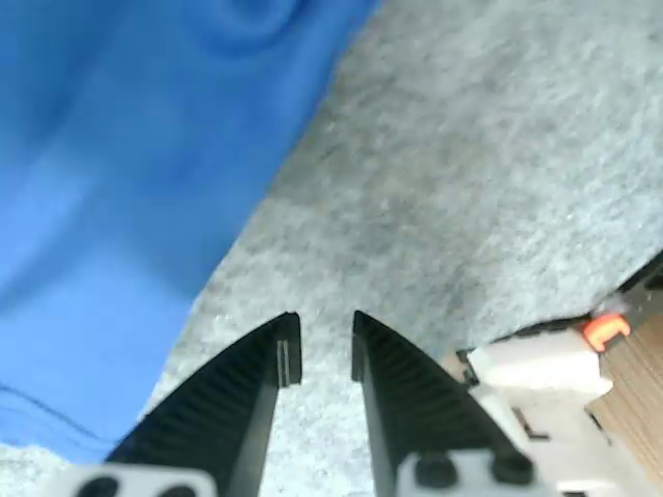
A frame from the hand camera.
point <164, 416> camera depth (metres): 0.09
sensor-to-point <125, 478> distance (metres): 0.07
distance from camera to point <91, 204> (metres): 0.15
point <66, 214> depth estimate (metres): 0.15
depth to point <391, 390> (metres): 0.10
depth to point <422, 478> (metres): 0.07
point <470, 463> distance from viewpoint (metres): 0.08
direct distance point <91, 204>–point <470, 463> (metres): 0.13
